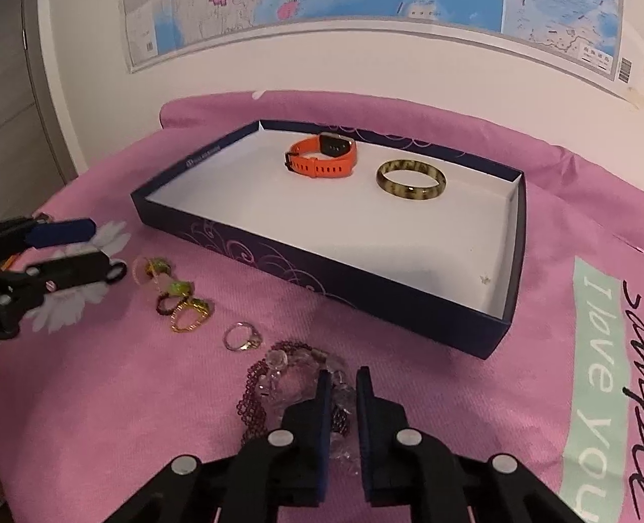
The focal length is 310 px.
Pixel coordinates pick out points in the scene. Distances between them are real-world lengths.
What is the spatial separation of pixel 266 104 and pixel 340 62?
0.437 feet

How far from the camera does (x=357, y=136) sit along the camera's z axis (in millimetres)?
300

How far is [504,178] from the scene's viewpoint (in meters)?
0.240

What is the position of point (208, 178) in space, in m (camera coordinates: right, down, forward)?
(-0.117, -0.088, 0.299)

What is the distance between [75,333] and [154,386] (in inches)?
3.70

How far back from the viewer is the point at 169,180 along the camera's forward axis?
0.270 meters

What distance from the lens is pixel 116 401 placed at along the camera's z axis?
0.429 feet

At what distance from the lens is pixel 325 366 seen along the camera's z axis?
0.458 ft

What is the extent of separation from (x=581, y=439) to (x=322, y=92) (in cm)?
45.9

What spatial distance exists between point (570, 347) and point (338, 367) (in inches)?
5.47

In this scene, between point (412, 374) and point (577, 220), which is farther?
point (577, 220)

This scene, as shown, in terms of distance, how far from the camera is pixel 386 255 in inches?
7.75

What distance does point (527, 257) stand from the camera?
0.190m

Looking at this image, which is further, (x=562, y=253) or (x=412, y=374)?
(x=562, y=253)

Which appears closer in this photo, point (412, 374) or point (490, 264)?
point (412, 374)

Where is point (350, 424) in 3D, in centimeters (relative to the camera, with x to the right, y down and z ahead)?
(1.1, 6.8, 11.7)

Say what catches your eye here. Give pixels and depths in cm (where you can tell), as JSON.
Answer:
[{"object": "dark blue box", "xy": [339, 282], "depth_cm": 15.9}, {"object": "mottled bangle", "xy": [410, 182]}, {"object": "silver ring", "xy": [241, 336]}, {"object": "cloth", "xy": [592, 357], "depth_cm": 12.5}, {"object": "orange watch", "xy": [321, 157]}]

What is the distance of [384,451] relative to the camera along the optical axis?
0.214ft
